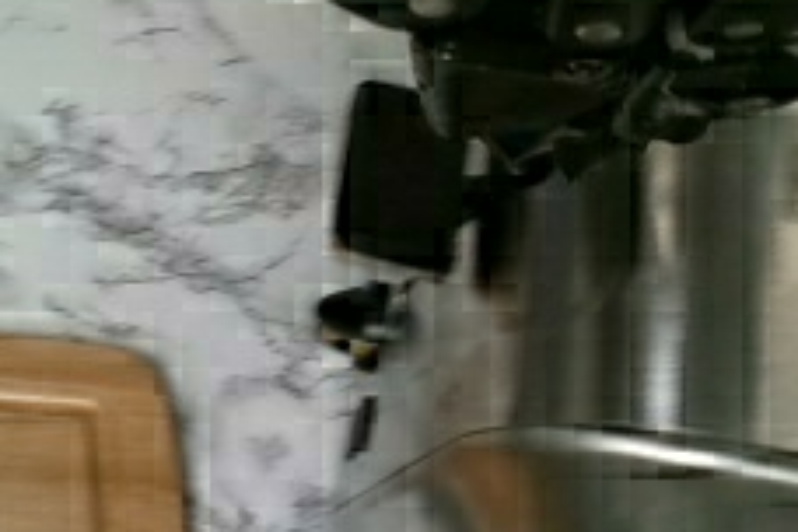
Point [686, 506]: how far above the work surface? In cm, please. 17.9
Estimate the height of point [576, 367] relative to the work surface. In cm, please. 17.1
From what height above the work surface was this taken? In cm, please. 35.0
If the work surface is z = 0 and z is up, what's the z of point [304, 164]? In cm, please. 0.0
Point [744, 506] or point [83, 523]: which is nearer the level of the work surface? point [83, 523]
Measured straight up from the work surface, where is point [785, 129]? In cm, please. 19.5
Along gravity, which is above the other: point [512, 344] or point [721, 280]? point [721, 280]
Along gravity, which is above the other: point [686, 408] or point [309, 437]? point [686, 408]
